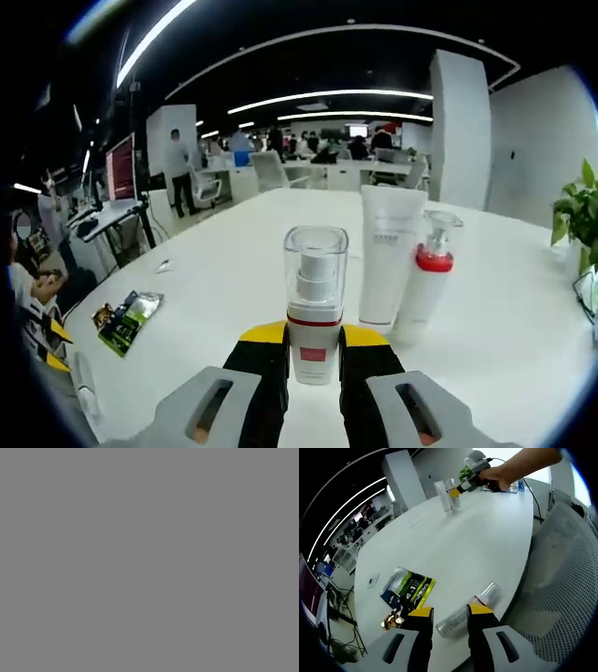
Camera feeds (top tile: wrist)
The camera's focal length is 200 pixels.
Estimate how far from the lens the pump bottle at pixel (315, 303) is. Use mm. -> I'd estimate 88 millimeters.
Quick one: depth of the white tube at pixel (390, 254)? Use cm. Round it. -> Approximately 17 centimeters.
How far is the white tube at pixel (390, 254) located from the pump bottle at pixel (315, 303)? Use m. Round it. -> Roughly 0.11 meters in a straight line.
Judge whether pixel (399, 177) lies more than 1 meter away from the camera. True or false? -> True.
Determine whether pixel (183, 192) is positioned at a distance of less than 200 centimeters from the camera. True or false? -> False.
